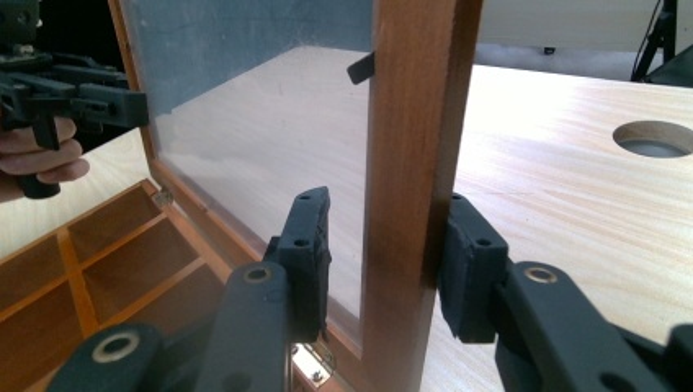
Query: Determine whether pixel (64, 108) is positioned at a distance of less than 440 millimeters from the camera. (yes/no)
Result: Yes.
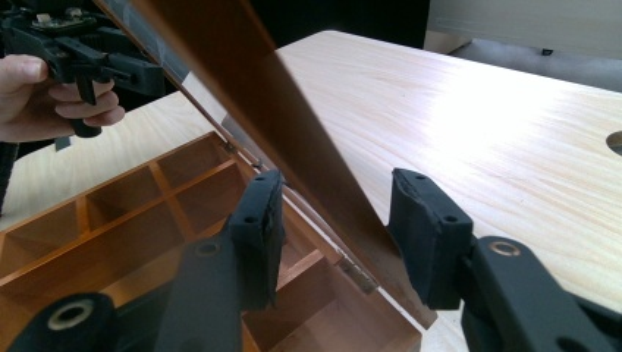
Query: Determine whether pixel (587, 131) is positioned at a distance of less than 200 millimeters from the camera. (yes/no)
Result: No.
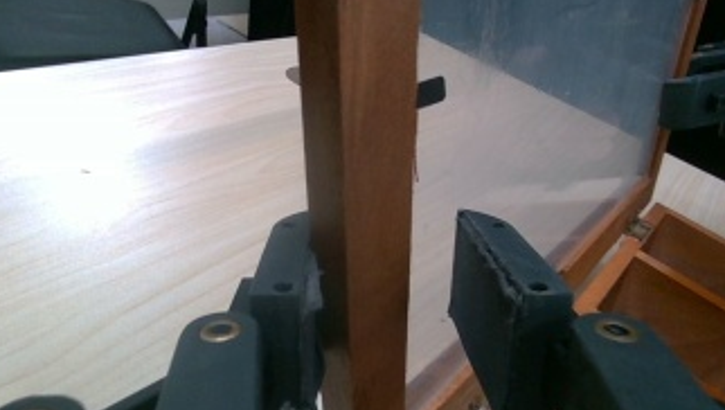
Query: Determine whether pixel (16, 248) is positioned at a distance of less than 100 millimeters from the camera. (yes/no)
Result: No.
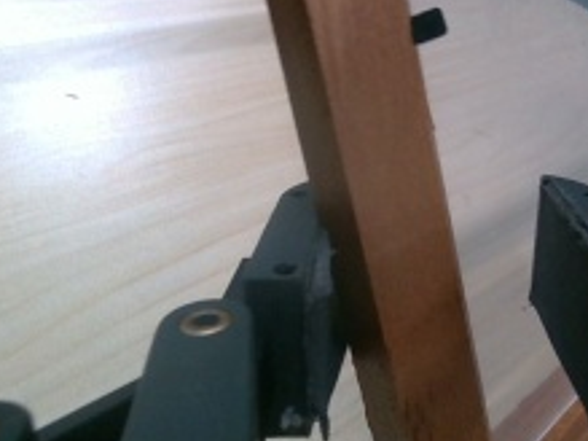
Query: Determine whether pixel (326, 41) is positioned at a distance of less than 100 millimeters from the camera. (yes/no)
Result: Yes.
